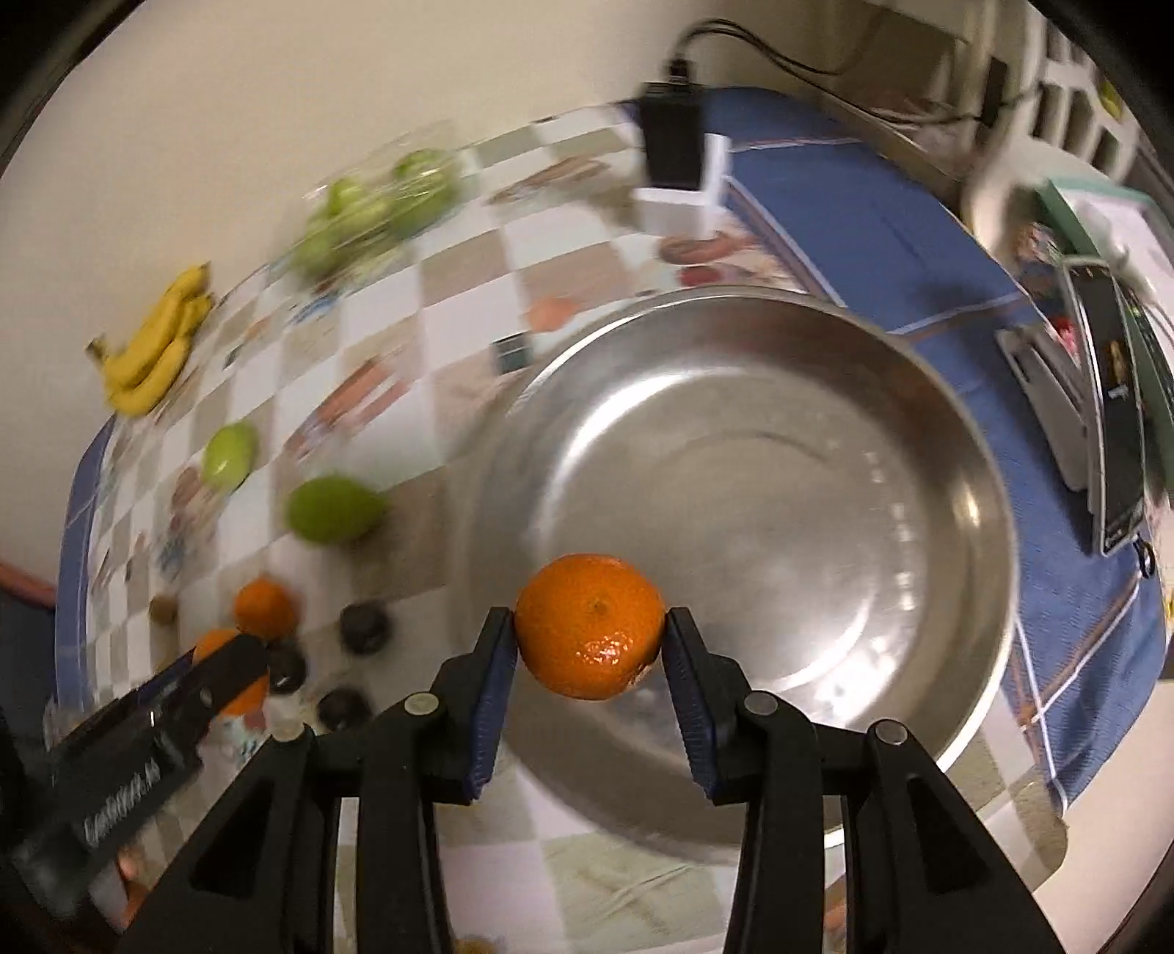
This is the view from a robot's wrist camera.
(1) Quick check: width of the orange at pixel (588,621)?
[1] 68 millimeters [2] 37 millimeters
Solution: [2]
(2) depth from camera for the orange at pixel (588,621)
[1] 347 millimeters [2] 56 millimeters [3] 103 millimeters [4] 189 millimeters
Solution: [3]
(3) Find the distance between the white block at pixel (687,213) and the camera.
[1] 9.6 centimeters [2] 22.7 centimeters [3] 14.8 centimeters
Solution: [2]
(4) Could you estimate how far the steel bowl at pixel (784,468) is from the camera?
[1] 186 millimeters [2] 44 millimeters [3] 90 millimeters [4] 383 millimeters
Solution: [1]
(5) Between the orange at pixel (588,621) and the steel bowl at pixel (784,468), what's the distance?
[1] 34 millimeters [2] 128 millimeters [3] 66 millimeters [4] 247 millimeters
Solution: [2]
